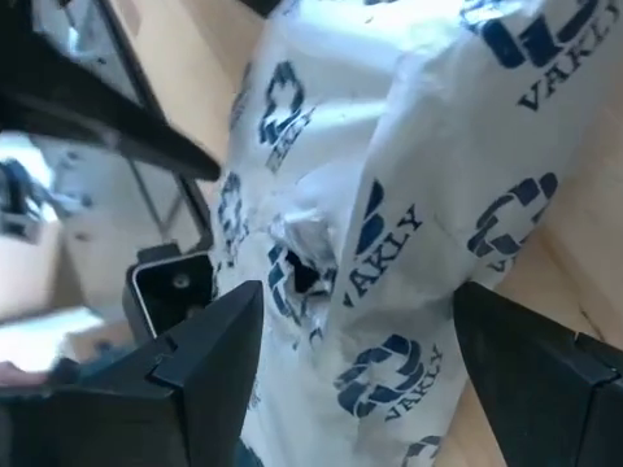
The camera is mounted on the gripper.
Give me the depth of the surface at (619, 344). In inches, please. 4.2 inches
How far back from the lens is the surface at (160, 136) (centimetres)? 14.1 centimetres
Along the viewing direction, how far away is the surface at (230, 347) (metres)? 0.078 metres
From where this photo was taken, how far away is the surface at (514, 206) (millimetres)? 96 millimetres
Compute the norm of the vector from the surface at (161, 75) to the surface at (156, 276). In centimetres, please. 15.8 centimetres
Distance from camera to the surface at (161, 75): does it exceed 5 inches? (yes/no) yes
